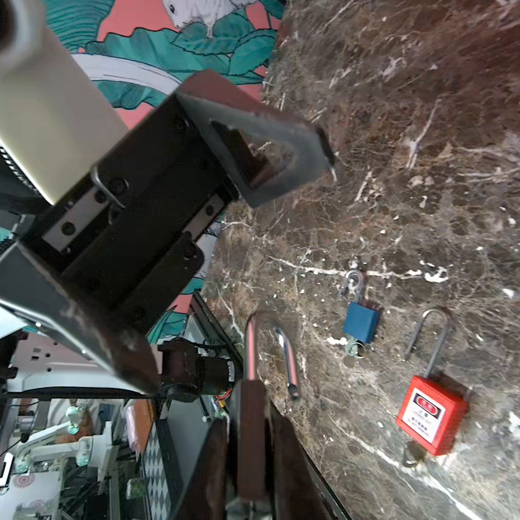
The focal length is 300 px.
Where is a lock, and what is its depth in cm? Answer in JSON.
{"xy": [361, 318], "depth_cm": 33.3}
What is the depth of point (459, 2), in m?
0.320
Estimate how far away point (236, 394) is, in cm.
8.9
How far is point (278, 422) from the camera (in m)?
0.080
